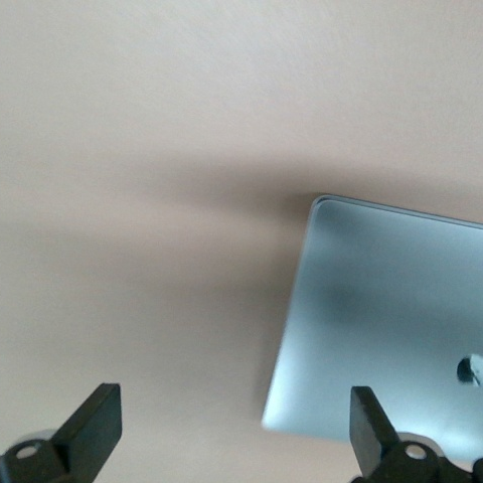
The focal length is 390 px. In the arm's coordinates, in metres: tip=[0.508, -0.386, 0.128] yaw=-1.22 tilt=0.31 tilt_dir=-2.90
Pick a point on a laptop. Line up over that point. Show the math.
Laptop: pixel (421, 333)
Where the gripper would land: (253, 260)
Error right in the image: about 0.127 m
Error up in the image: about -0.059 m
Image right, in the arm's axes = (cos(yaw), sin(yaw)) = (cos(-1.22), sin(-1.22)) = (0.344, -0.939)
Image up, in the arm's axes = (-sin(yaw), cos(yaw)) = (0.939, 0.344)
Move = error right * image right + error up * image up = 0.127 * (0.344, -0.939) + (-0.059) * (0.939, 0.344) = (-0.012, -0.140) m
Target = tip + move = (0.508, -0.386) + (-0.012, -0.140) = (0.496, -0.526) m
Distance to move = sqrt((-0.012)^2 + (-0.140)^2) = 0.141 m
Lined up already (within 0.02 m)? 0.141 >= 0.02, so no
